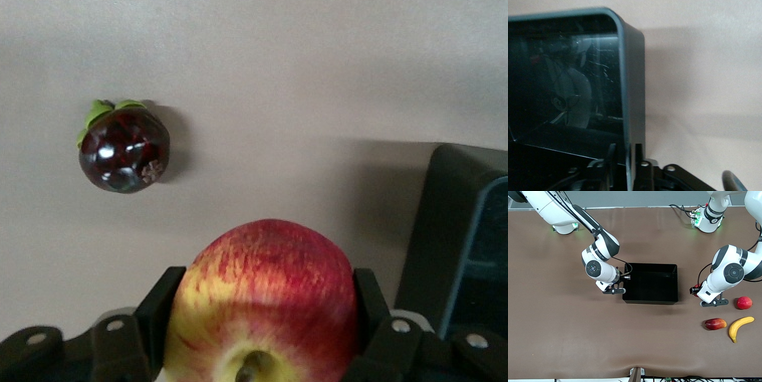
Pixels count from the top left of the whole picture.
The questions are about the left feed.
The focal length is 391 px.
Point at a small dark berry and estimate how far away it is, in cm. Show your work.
Pixel: (123, 149)
Edges: (93, 183), (155, 118)
Size in pixels = sqrt((155 - 93)^2 + (183 - 118)^2) = 90 px
Physical size: about 6.1 cm
Depth = focal length * physical size / size in pixels = 391 * 6.1 / 90 = 26.5 cm
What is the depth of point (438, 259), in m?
0.24
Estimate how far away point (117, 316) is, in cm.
11.4
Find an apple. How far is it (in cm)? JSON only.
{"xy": [262, 302], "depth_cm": 11.5}
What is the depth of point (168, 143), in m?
0.28
